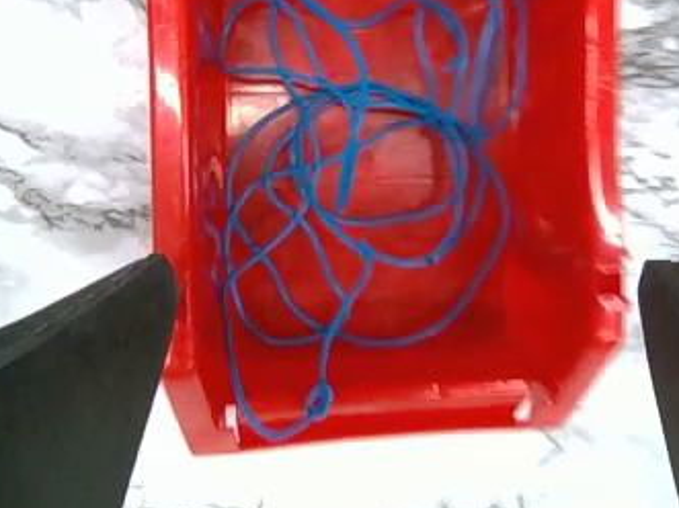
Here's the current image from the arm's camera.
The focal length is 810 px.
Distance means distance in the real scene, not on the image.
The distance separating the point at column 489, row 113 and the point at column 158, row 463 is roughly 16.4 centimetres.
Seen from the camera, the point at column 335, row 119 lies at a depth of 27.1 centimetres.
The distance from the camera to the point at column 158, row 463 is 28.8 centimetres.
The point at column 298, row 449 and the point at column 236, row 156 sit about 10.4 centimetres from each other.
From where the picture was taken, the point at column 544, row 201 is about 24.1 centimetres away.
